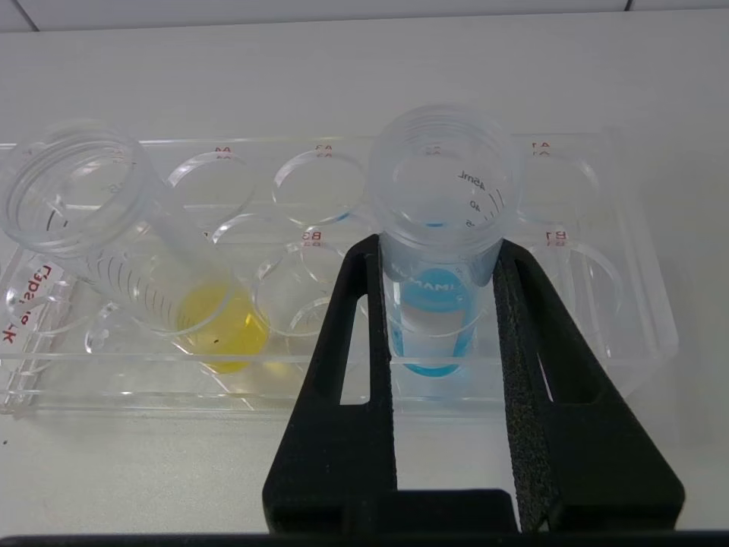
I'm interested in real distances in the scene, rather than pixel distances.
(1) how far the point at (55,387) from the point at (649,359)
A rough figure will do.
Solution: Roughly 252 mm.
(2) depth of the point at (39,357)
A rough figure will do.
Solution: It's roughly 225 mm from the lens.
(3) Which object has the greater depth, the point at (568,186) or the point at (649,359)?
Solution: My answer is the point at (568,186).
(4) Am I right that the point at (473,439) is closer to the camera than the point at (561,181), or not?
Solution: Yes
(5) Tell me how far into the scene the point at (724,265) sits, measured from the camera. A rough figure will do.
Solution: 214 mm, roughly.
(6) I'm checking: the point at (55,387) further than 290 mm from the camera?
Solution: No
